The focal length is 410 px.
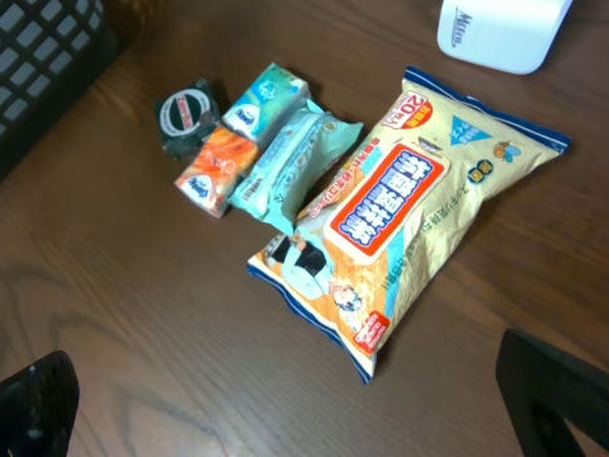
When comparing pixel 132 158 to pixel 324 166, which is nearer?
pixel 324 166

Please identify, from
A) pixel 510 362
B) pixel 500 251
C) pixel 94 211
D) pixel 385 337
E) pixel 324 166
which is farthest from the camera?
pixel 94 211

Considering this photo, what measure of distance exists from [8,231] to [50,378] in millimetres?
463

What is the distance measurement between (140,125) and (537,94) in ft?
1.27

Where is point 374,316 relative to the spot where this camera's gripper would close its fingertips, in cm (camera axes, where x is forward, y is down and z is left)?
(19.2, 2.6, -5.5)

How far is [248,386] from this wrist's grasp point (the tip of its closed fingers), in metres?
0.25

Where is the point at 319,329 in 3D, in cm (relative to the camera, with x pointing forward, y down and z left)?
(33.1, 8.0, -1.1)

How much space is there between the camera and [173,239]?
1.280ft

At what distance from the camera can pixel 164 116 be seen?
412 mm

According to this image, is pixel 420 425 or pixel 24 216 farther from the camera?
pixel 24 216

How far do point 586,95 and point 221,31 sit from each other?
14.32 inches

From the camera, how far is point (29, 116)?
0.45 meters

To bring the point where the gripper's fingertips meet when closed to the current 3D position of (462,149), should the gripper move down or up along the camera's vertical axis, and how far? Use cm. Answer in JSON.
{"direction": "up", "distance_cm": 9.1}

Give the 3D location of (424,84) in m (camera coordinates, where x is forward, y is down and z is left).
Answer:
(0.346, -0.119, -0.098)

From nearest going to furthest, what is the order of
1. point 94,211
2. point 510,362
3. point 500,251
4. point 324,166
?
point 510,362 → point 500,251 → point 324,166 → point 94,211

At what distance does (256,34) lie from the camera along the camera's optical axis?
17.68 inches

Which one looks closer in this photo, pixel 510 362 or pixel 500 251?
pixel 510 362

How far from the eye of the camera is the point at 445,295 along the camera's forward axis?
0.32 m

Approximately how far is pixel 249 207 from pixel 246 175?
0.03m

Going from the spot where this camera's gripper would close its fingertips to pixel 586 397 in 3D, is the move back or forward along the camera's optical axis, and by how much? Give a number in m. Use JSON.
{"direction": "back", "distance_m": 0.023}

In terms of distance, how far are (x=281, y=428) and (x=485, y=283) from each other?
18.8 centimetres

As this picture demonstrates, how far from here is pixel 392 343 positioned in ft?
1.03

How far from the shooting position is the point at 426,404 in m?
0.30

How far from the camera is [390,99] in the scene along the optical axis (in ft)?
1.26

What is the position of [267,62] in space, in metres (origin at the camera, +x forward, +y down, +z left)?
(0.433, -0.175, 0.040)

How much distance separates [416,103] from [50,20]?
0.38m

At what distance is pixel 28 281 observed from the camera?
1.363 feet
